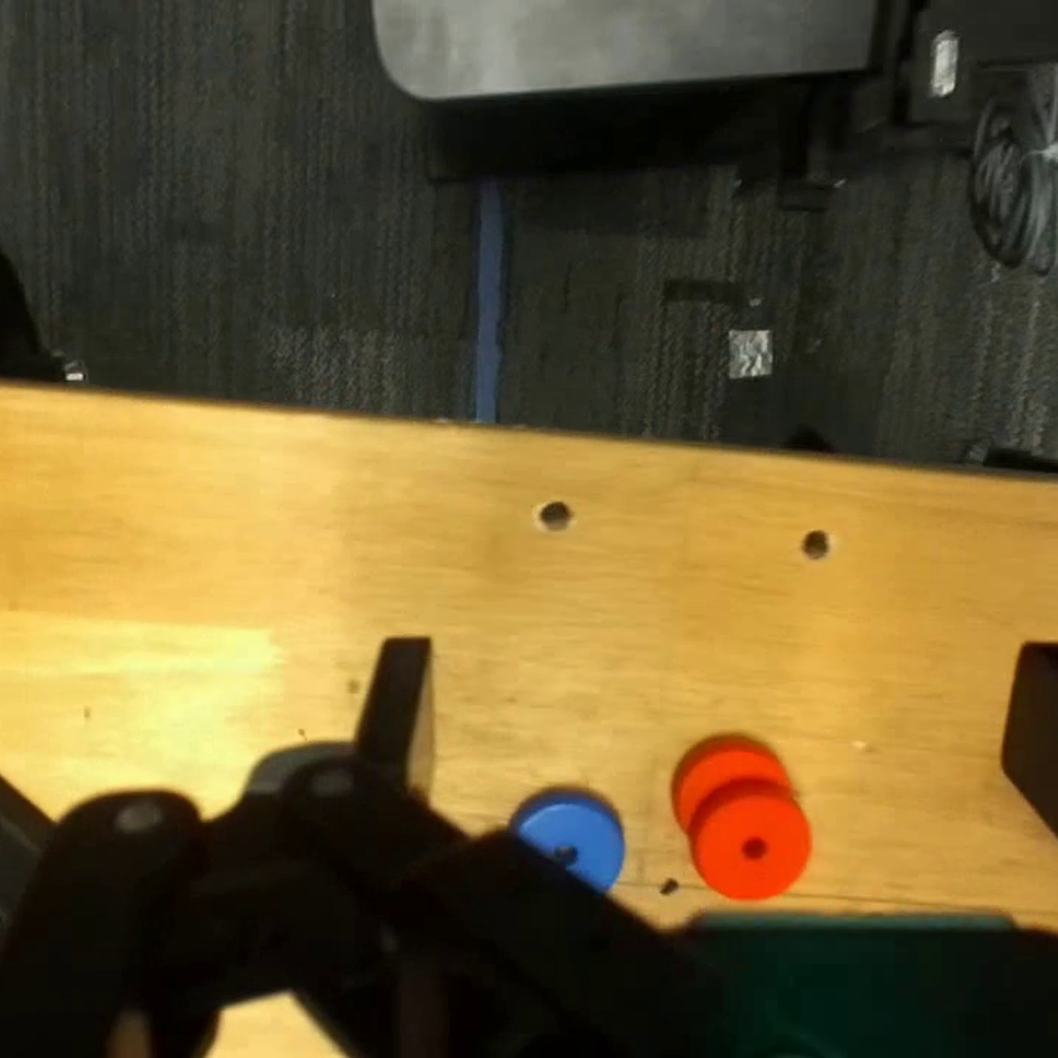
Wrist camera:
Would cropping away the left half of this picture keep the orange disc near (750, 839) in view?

yes

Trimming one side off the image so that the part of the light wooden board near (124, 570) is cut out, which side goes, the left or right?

left

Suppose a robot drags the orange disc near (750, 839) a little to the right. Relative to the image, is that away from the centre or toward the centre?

away from the centre

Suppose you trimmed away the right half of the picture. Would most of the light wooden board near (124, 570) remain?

yes

